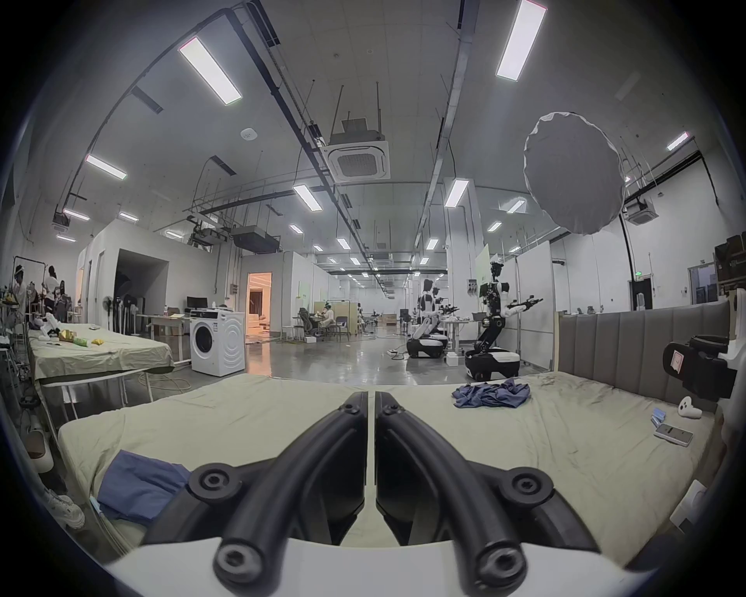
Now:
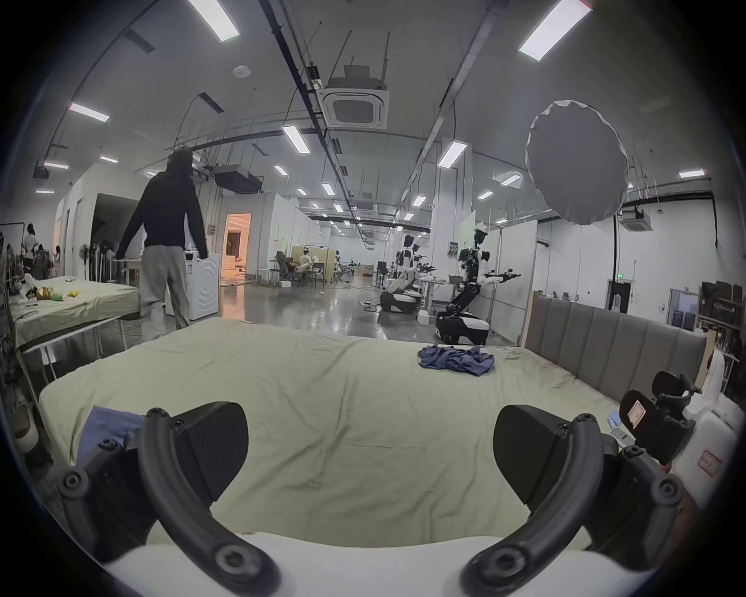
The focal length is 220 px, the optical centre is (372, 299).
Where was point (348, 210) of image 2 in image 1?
[365, 262]
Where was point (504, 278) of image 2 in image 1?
[526, 305]
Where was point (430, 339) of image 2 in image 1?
[462, 379]
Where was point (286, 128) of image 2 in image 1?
[296, 188]
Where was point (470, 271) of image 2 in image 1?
[492, 305]
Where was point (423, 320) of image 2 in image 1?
[452, 362]
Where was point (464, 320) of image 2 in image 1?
[493, 355]
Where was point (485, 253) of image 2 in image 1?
[504, 285]
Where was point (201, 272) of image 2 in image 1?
[226, 330]
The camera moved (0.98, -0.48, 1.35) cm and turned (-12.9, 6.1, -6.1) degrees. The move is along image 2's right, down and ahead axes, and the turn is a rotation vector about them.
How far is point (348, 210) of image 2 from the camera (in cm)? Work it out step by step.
In image 1: (365, 262)
Lens distortion: small
Without the rotation = (365, 262) rotated by (12.9, -6.1, 6.1) degrees = (347, 206)
Parallax in y = 206 - 210 = -4 px, too small to triangulate
Depth ≈ 798.1 cm
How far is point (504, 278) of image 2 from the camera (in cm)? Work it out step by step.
In image 1: (526, 305)
Lens distortion: too large to triangulate
Depth ≈ 250.5 cm
